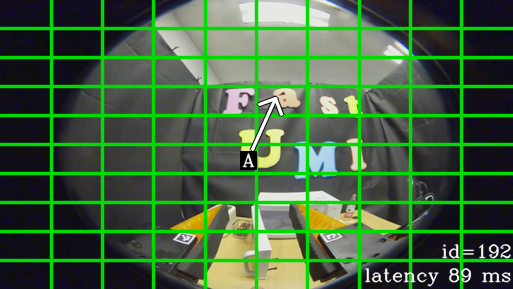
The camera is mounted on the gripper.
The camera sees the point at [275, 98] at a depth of 44.5 in.
